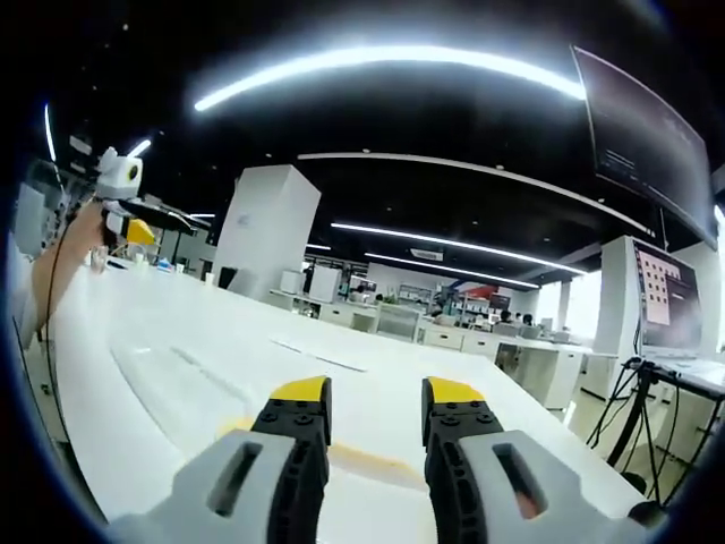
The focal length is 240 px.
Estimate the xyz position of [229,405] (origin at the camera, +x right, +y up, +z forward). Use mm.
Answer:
(-190, -168, 234)

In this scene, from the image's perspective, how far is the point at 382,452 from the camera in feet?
0.745

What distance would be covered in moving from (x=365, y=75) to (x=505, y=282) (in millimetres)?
4977

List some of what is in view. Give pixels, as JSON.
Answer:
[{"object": "faint yellowish band", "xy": [363, 459]}]

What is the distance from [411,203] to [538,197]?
203.6cm

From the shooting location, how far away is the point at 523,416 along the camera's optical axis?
34.9 cm

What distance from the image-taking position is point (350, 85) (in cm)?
167.8

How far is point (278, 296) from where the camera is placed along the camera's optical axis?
3.021 meters

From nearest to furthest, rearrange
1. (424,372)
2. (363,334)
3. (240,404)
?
(240,404) < (424,372) < (363,334)

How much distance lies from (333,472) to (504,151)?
2826 millimetres

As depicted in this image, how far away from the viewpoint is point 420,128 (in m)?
2.121

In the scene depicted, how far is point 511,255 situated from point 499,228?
1.061 metres

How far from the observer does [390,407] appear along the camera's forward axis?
36.8cm

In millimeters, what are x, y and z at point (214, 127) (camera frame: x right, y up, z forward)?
(-2221, 2044, 2251)

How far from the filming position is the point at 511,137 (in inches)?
72.09

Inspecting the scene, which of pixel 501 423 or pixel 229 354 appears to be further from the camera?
pixel 229 354

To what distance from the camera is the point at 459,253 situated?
4.883 metres

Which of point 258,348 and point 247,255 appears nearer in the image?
point 258,348
